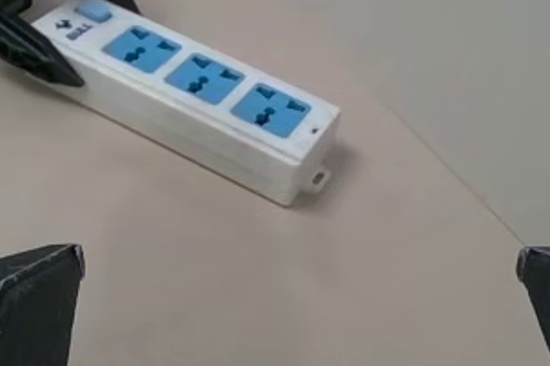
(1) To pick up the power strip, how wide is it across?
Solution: 2.3 inches
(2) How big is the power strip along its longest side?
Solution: 6.8 inches
